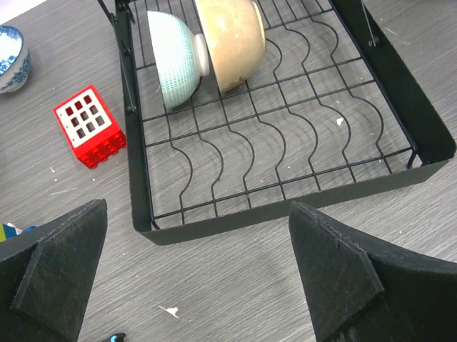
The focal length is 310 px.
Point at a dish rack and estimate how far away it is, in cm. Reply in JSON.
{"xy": [325, 135], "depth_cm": 35.2}
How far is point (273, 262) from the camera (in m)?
0.31
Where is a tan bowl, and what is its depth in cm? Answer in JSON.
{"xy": [230, 17], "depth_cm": 30.6}
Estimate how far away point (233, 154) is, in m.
0.37
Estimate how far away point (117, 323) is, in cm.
31.3
